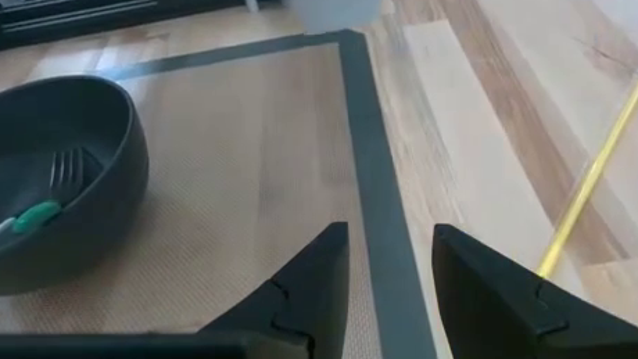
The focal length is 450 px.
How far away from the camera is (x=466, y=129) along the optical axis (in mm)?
316

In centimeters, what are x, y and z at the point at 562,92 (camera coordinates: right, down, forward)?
(18.3, -6.6, 32.1)

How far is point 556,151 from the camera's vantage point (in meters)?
0.285

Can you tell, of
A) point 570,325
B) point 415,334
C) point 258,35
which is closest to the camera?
point 570,325

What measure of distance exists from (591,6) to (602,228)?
251 mm

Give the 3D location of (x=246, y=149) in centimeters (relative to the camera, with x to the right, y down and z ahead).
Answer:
(-5.6, -2.4, 35.3)

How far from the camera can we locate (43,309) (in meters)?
0.292

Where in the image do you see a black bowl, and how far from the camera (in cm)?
[17, 176], 32.2 cm

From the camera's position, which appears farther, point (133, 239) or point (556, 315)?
point (133, 239)

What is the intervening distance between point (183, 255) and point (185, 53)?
0.857ft

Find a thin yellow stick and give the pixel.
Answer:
(592, 183)

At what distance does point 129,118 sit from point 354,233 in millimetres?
150

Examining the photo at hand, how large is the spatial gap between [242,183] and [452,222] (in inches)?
5.94

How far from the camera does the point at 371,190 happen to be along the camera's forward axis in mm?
298

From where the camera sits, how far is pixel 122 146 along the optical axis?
255 millimetres

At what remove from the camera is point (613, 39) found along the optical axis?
34.9 cm

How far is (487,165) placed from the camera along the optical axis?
0.291 meters

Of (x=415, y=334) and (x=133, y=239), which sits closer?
(x=415, y=334)

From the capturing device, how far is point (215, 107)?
399 mm
